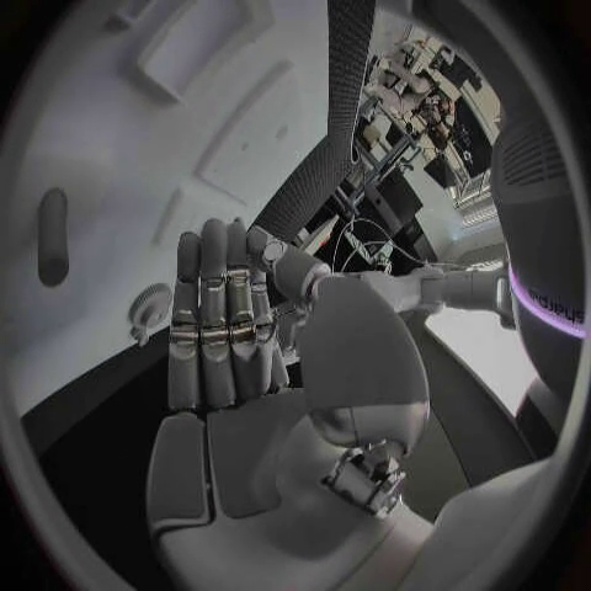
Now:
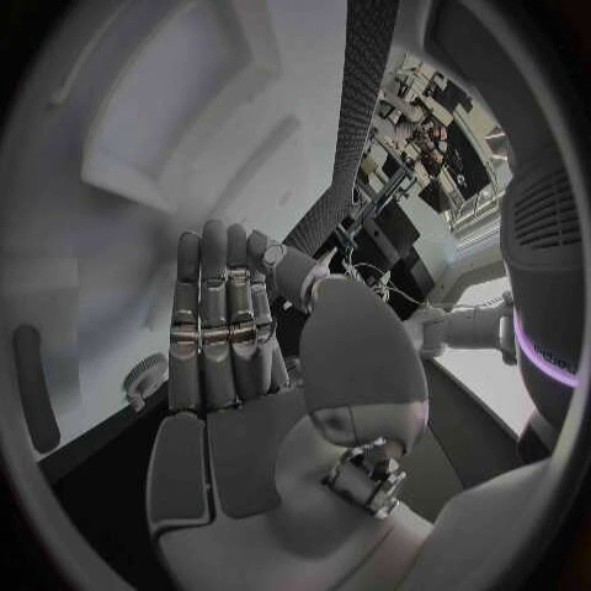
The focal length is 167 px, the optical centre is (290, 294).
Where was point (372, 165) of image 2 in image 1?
[375, 133]
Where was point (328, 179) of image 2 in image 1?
[323, 126]
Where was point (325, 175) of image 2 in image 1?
[320, 121]
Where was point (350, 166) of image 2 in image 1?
[346, 123]
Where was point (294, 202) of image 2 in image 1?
[291, 143]
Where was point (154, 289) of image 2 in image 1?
[166, 200]
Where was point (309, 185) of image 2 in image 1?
[305, 128]
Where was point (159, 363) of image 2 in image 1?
[165, 292]
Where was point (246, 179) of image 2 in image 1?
[248, 108]
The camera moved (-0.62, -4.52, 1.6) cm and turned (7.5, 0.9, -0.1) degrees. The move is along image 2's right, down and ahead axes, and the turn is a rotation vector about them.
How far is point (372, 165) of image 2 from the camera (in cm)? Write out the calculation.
In image 1: (375, 133)
Lens distortion: too large to triangulate
Depth ≈ 102.4 cm
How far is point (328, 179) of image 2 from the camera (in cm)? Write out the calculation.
In image 1: (323, 126)
Lens distortion: too large to triangulate
Depth ≈ 20.4 cm
